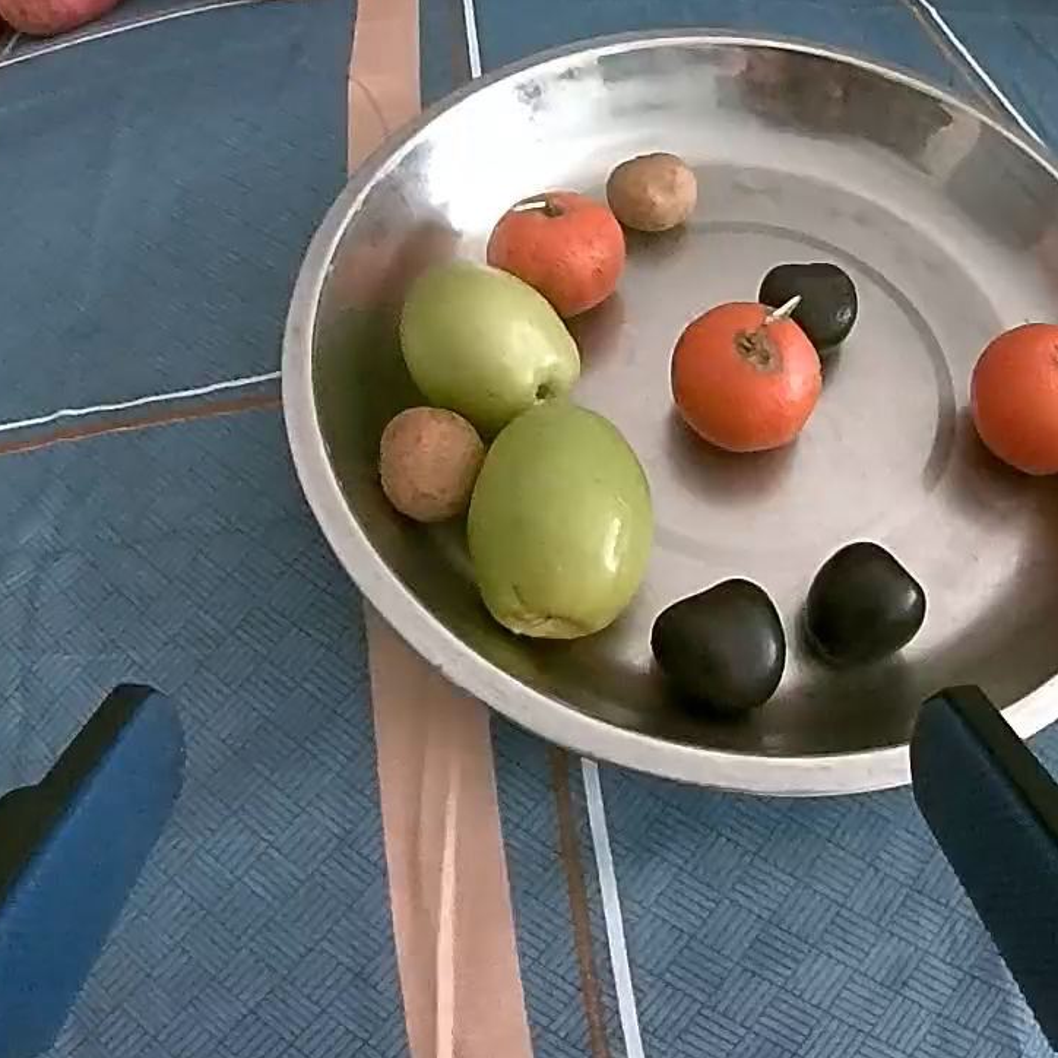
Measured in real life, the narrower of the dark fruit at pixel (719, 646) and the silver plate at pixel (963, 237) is the dark fruit.
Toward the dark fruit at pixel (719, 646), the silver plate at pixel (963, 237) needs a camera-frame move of 9.6 centimetres left, 10.5 centimetres down and 7.9 centimetres back.
